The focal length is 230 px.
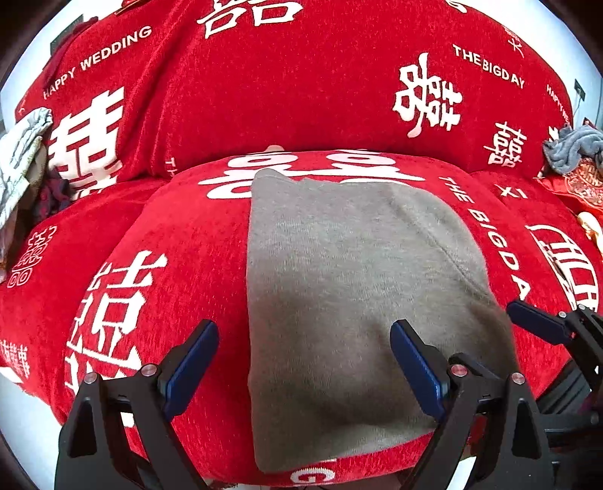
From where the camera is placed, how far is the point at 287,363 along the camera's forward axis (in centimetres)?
11.7

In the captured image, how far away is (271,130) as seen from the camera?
41.5cm

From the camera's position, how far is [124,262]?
0.235 metres

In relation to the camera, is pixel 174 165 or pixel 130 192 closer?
pixel 130 192

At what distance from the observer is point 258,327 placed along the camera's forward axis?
0.134m

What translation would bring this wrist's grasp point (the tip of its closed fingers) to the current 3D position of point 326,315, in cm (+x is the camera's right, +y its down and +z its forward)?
(1.4, 0.0, 0.5)

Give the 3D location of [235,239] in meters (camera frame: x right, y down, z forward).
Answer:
(-0.075, -0.019, 0.248)

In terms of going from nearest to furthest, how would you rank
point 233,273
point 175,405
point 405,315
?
point 175,405, point 405,315, point 233,273

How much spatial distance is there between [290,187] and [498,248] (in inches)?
11.19

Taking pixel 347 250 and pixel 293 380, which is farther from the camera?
pixel 347 250

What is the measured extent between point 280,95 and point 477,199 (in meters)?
0.413

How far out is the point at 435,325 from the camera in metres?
0.131

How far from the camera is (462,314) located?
0.133m

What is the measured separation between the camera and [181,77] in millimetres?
328

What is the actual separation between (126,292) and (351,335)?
0.237 meters

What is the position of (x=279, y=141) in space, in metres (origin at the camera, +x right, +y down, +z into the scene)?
(-0.051, -0.240, 0.440)

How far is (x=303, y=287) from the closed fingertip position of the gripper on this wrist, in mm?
23

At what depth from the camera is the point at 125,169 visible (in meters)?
0.414

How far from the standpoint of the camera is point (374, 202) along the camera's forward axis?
0.724 ft

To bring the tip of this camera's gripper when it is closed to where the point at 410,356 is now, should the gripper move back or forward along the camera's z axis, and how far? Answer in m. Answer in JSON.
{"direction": "back", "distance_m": 0.045}

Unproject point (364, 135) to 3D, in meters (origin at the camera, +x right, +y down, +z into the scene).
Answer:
(0.128, -0.256, 0.432)

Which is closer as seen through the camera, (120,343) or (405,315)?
(405,315)

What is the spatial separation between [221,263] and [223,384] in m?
0.119

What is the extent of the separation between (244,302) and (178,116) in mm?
434

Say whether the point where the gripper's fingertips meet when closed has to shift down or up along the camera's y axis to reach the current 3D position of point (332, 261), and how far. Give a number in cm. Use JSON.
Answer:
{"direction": "up", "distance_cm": 3.1}

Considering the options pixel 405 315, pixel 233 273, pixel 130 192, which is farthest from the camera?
pixel 130 192

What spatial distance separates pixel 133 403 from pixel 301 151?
1.661ft
